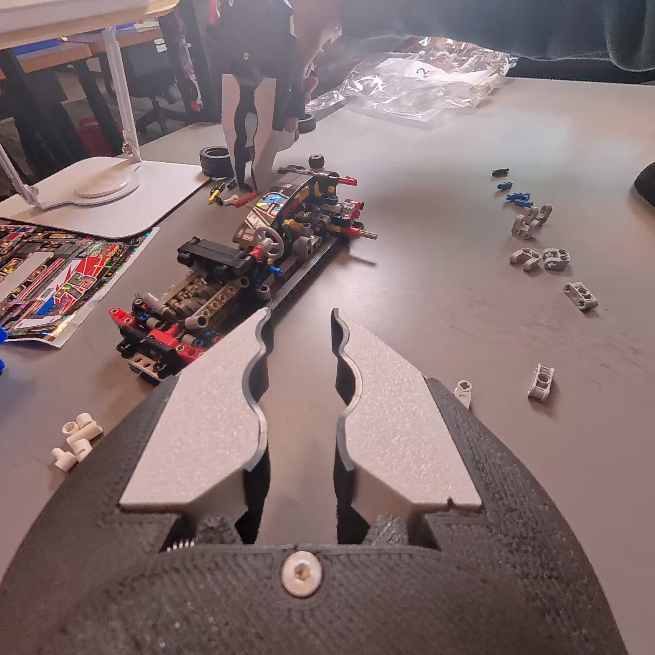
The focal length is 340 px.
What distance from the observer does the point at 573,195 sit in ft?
1.124

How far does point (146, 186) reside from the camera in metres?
0.397

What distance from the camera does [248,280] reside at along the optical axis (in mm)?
218

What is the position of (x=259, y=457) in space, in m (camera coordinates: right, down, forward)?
(-0.015, 0.028, 0.070)

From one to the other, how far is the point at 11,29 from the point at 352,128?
0.375 m

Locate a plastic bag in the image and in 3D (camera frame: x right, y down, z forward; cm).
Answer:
[424,78], at (14.5, -38.3, 55.4)

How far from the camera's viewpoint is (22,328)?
0.240 m

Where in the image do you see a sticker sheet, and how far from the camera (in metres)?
(38, 277), 0.286 metres

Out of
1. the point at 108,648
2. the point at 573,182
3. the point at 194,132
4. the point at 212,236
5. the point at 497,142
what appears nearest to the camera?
the point at 108,648

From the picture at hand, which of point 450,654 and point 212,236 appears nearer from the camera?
point 450,654

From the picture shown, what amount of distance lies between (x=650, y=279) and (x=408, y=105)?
40.8 cm

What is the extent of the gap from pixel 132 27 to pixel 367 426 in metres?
1.906

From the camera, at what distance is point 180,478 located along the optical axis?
6.4 cm

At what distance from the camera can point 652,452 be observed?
17.3 centimetres

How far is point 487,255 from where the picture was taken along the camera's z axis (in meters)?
0.285

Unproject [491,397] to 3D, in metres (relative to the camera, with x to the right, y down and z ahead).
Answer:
(0.091, 0.040, 0.196)

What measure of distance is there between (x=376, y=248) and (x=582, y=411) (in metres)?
0.184

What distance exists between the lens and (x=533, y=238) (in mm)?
299

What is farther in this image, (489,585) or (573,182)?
(573,182)

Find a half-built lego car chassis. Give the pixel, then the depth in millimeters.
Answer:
(250, 264), 211 millimeters
